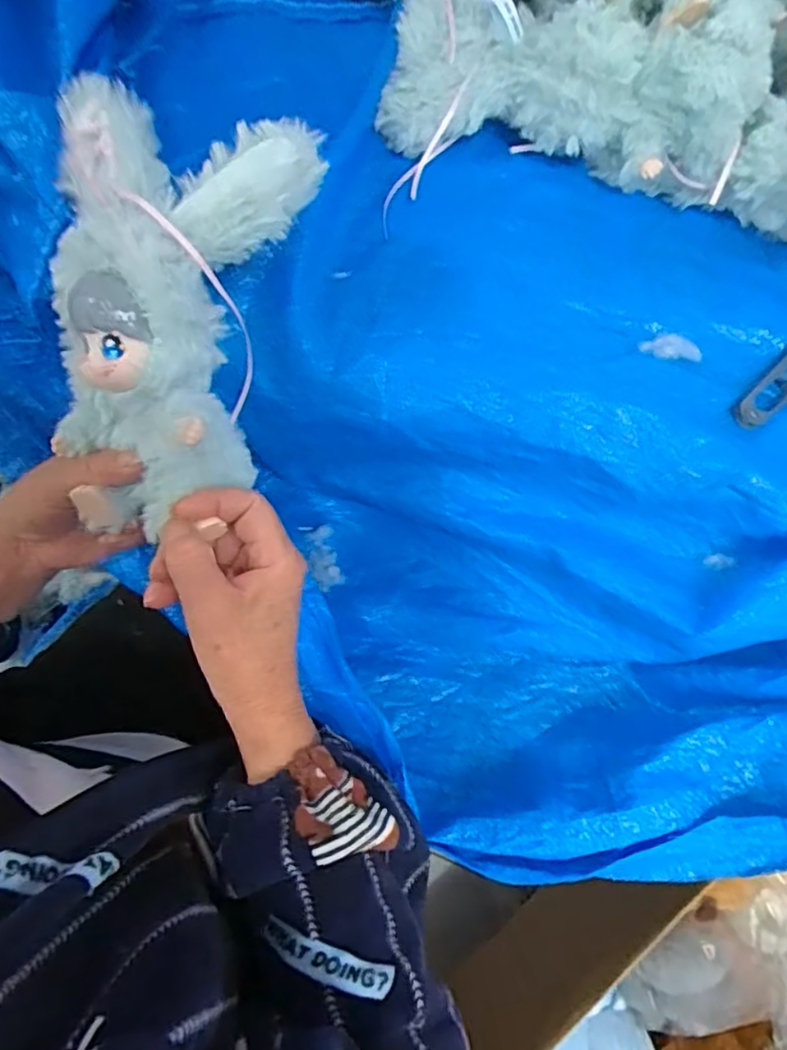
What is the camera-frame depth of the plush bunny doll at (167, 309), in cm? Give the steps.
Edges: (243, 121), (146, 538)
True size across the view ≈ 21.6 cm
Size in pixels = √((243 − 146)² + (538 − 121)²) = 428 px
Focal length ≈ 620 px
Depth = focal length × true size / size in pixels = 620 × 21.6 / 428 = 31.3 cm
